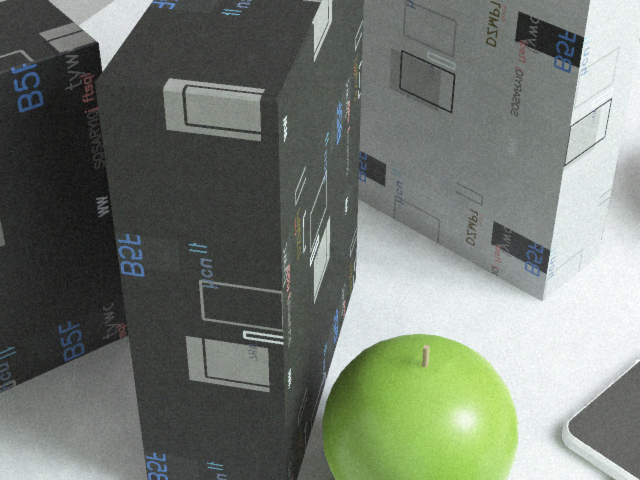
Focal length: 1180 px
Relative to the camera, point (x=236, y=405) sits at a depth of 0.48 meters.
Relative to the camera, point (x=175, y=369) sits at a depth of 0.47 meters.
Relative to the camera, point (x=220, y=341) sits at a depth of 0.45 meters.
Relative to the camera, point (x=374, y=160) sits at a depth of 0.66 meters.
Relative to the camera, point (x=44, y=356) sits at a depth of 0.57 meters.
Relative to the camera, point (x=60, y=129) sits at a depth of 0.51 meters.
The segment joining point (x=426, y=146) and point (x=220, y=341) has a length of 0.22 meters.
